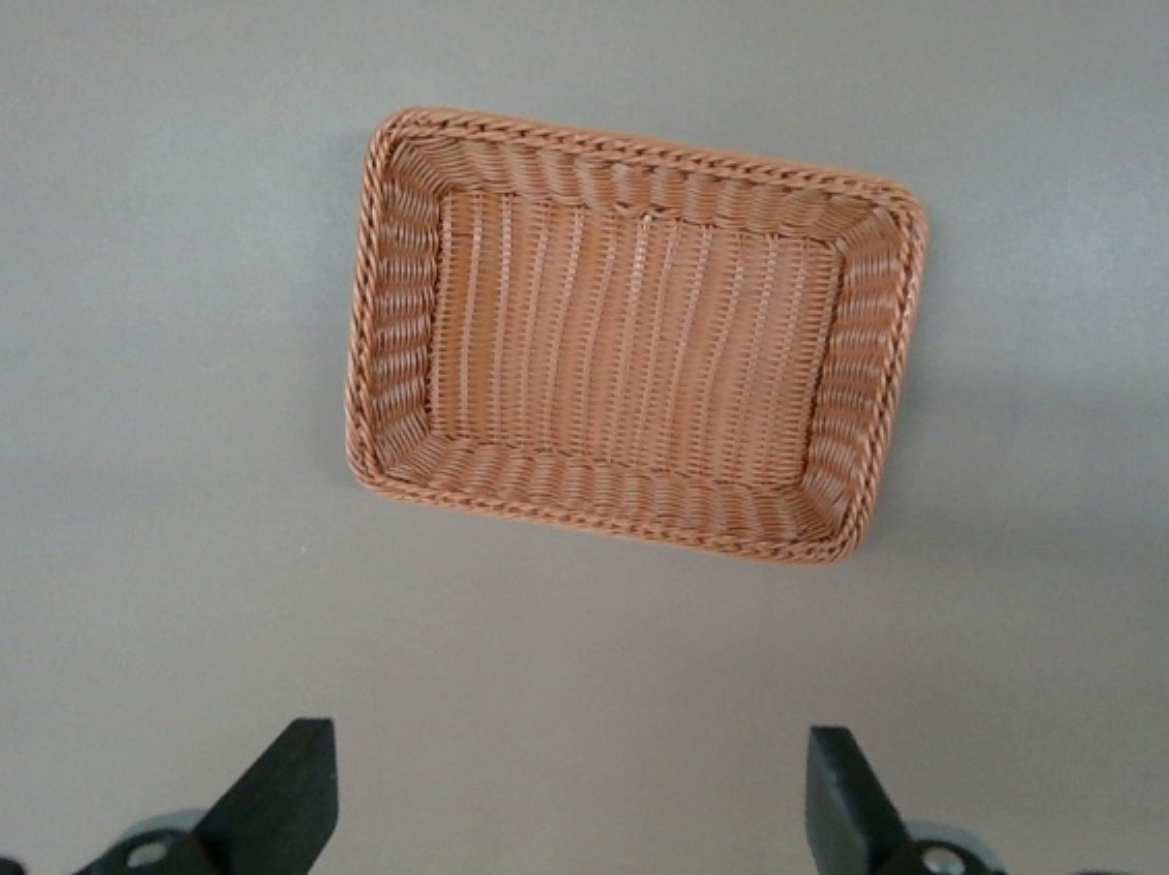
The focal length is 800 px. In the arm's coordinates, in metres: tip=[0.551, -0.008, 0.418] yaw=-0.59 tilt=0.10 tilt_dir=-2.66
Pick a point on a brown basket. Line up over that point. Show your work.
Brown basket: at (623, 334)
Where the gripper would land: (635, 453)
Error right in the image ≈ -0.007 m
Error up in the image ≈ 0.084 m
Image right, in the arm's axes = (cos(yaw), sin(yaw)) = (cos(-0.59), sin(-0.59)) = (0.831, -0.556)
Image up, in the arm's axes = (-sin(yaw), cos(yaw)) = (0.556, 0.831)
Move = error right · image right + error up · image up = -0.007 · (0.831, -0.556) + 0.084 · (0.556, 0.831) = (0.041, 0.074) m
Target = tip + move = (0.551, -0.008) + (0.041, 0.074) = (0.592, 0.066) m
Length of the move = √(0.041² + 0.074²) = 0.085 m
Lined up already (within 0.02 m)? 0.085 ≥ 0.02, so no
